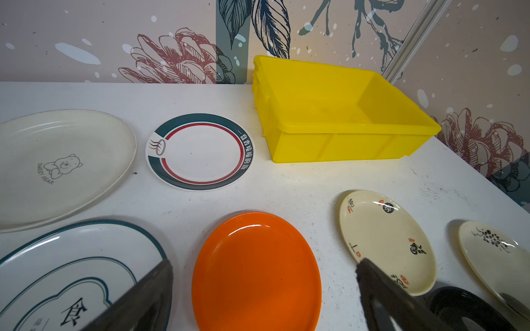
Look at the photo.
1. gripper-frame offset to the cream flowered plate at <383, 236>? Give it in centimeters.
right: 20.1 centimeters, down: 15.4 centimeters, forward: 16.0 centimeters
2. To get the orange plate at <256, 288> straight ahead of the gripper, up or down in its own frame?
down
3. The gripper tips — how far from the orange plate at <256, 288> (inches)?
6.3 inches
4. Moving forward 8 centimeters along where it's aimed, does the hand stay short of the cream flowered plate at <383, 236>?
yes
